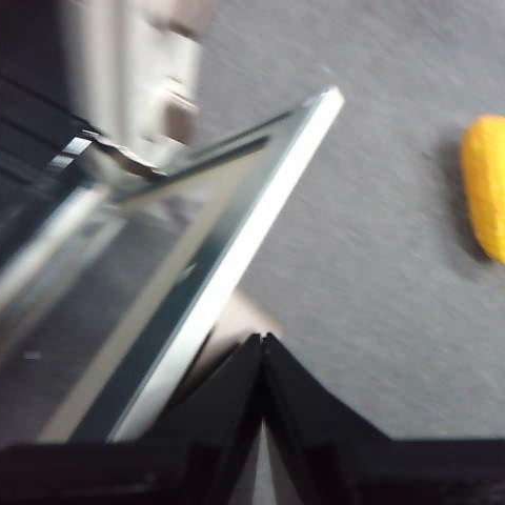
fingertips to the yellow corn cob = 12.0 inches
